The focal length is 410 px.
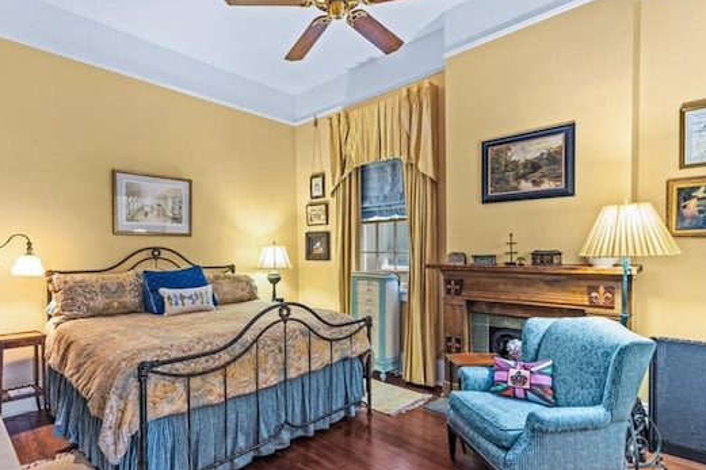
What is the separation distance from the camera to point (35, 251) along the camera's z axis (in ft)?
11.3

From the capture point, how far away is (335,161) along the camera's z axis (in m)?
5.22

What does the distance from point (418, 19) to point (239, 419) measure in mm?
3913

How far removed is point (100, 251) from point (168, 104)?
178 cm

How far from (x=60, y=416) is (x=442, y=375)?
3390mm

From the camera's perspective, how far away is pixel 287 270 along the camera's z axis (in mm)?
5738

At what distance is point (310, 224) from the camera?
18.6 ft

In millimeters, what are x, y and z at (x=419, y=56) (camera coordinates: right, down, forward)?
(696, -1913, 4544)

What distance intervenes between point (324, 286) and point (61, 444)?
3.35 metres

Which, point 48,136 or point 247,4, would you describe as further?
point 48,136

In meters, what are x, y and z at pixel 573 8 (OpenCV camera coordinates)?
(1.72, -1.77, 3.43)

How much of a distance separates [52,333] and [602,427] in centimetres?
373

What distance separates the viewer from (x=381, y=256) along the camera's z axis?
4.99m

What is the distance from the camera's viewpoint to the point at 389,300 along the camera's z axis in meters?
4.48

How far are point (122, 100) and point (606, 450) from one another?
15.9 ft

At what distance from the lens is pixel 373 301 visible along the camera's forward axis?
178 inches

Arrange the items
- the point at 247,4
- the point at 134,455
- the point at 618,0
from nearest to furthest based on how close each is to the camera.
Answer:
the point at 134,455 < the point at 247,4 < the point at 618,0

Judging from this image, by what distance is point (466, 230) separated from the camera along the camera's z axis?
401 centimetres

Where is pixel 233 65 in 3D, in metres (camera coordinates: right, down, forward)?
(-1.44, -2.02, 4.88)

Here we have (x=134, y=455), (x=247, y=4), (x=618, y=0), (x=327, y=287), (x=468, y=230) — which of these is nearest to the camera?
(x=134, y=455)

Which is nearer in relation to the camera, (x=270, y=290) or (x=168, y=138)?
(x=168, y=138)

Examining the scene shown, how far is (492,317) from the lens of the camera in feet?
12.5

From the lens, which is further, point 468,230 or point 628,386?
point 468,230
